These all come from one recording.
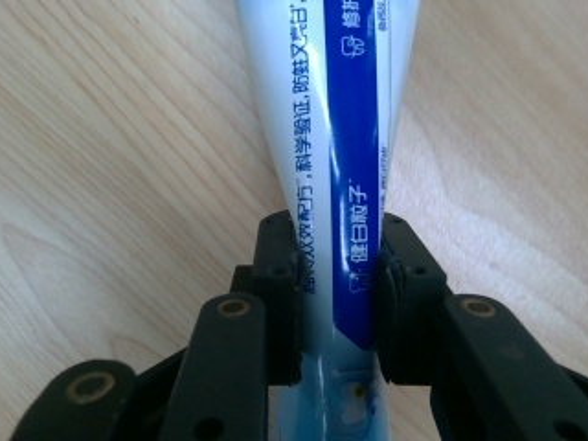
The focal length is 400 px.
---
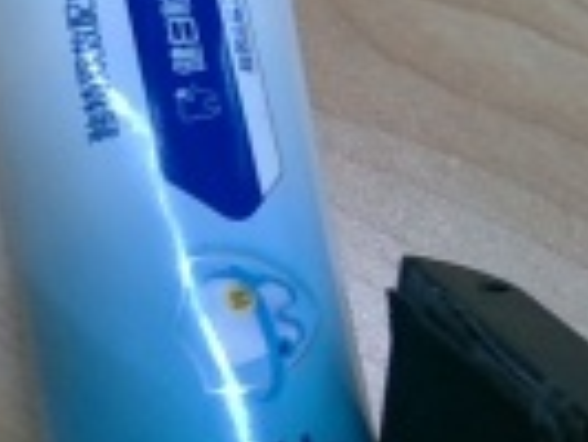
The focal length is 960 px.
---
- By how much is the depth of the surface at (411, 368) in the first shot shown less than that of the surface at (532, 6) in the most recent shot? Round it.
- 8 cm
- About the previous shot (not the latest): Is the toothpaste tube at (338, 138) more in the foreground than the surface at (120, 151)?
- yes
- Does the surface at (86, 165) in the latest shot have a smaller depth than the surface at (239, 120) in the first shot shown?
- yes
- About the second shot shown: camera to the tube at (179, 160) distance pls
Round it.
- roughly 11 cm
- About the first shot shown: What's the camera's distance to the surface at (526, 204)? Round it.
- roughly 14 cm
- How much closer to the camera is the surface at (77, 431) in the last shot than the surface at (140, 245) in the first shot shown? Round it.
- 4 cm
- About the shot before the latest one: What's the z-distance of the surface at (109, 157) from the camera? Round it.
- roughly 14 cm
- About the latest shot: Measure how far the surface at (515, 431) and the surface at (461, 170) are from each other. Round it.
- roughly 7 cm
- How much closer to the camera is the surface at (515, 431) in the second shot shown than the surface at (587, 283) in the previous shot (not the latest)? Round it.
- 6 cm
